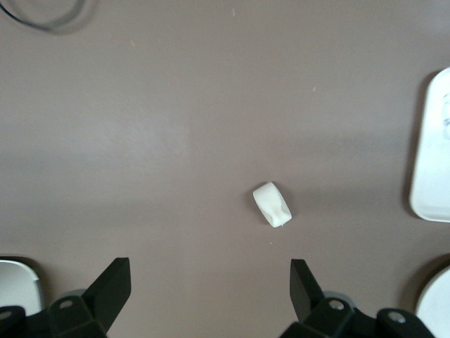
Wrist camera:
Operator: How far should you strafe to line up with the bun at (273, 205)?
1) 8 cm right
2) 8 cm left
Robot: 1
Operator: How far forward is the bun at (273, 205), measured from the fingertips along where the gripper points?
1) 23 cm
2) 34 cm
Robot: 1
